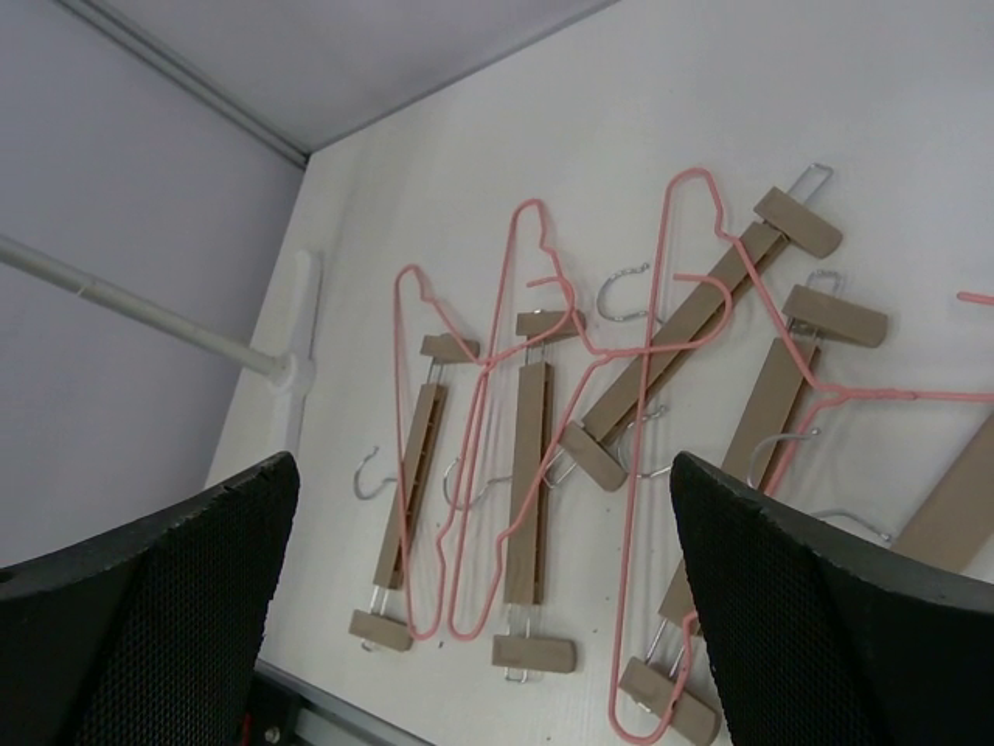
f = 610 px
The wooden bar near (429, 407) sits, compared with the silver hook near (643, 268), to the left in the photo.
The answer for where the wooden bar near (429, 407) is vertically in the image relative to the silver hook near (643, 268) is down.
